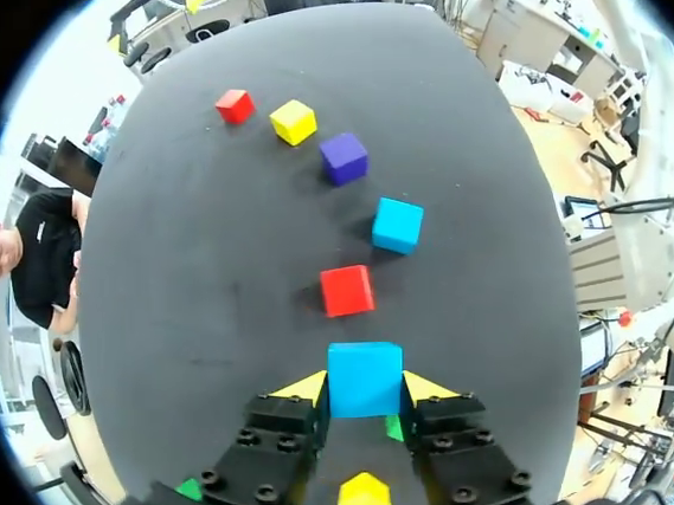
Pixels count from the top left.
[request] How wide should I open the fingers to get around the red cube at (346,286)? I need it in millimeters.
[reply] The red cube at (346,286) has a width of 32 mm.
